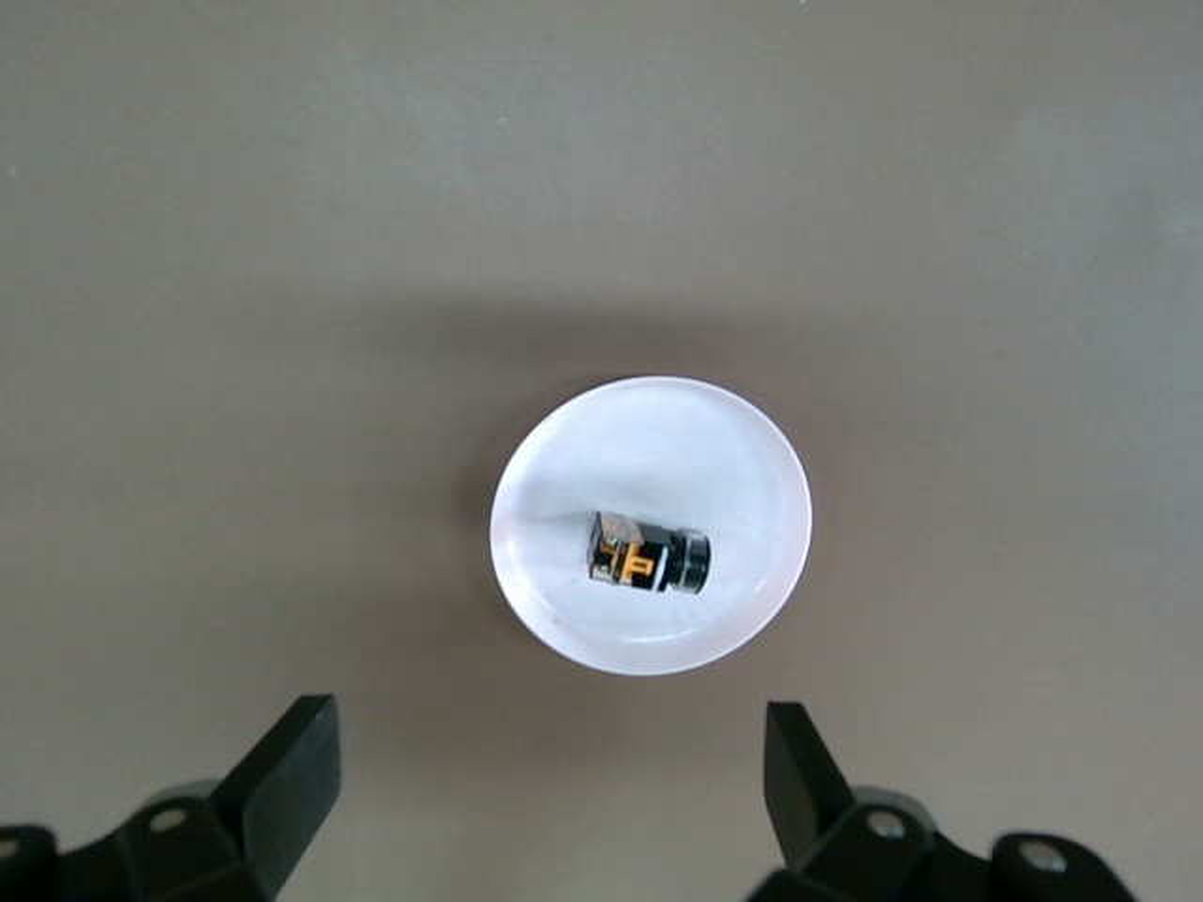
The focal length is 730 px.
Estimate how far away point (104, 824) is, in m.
0.461
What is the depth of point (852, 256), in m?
0.396
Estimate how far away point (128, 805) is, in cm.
45.9
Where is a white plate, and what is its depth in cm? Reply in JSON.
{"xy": [658, 450], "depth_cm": 41.9}
